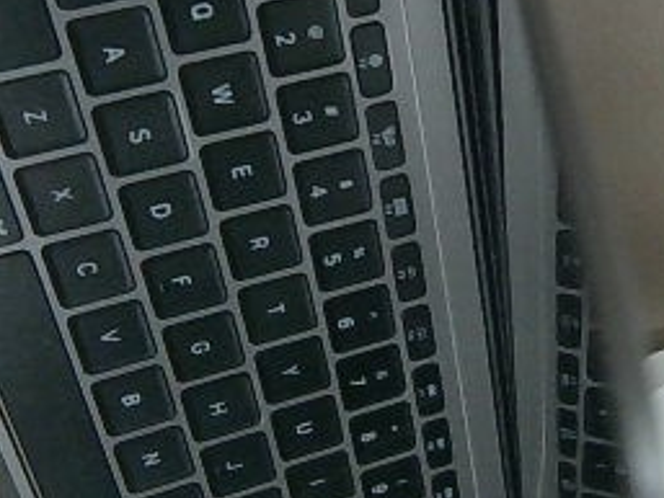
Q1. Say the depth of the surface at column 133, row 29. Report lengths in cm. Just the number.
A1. 22.8

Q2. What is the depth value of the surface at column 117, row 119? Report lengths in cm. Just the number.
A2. 23.6

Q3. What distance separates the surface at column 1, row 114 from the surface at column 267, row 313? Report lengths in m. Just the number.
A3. 0.068

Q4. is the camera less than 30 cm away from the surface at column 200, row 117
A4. yes

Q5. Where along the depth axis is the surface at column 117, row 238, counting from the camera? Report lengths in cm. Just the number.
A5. 24.7

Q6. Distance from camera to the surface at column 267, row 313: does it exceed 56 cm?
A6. no

